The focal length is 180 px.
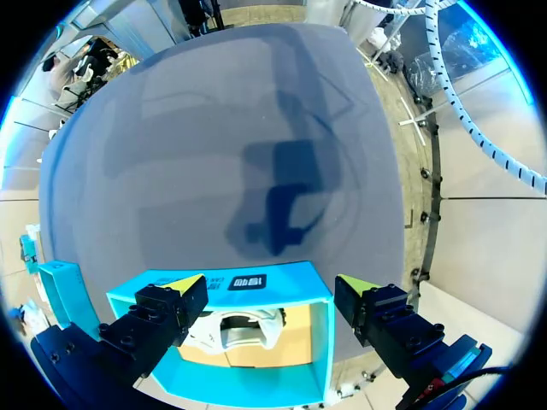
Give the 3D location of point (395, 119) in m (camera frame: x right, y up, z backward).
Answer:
(1.008, 0.738, -1.091)

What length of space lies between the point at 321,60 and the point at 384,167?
30.3cm

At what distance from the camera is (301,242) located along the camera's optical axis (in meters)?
0.33

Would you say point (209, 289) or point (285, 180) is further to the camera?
point (285, 180)

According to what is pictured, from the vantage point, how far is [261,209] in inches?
12.90

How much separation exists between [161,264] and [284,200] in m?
0.30

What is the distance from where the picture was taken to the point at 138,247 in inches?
12.97

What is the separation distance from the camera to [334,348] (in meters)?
0.33

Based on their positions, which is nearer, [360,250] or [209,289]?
[209,289]

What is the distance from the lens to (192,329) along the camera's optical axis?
22.5 cm

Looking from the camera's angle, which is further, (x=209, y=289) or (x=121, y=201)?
(x=121, y=201)

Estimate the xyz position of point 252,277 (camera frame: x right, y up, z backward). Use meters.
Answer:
(-0.032, -0.111, -0.280)

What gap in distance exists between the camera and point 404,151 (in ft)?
3.61

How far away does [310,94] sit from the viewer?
32.3 centimetres

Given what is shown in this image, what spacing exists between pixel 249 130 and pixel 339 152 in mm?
182

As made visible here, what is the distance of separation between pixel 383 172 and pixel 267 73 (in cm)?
33.2

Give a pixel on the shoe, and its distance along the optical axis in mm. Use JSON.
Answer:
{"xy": [244, 328], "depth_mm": 276}

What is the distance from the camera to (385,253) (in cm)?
33.0
